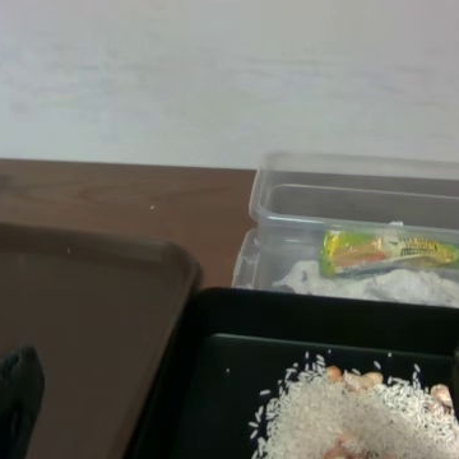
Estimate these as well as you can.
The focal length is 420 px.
For the fingers to line up with the yellow-green wrapper at (356, 253), the hand should shift 10.7 cm to the right.
Depth-wise, along the approach, the yellow-green wrapper at (356, 253) lies in front of the fingers by 26.2 cm.
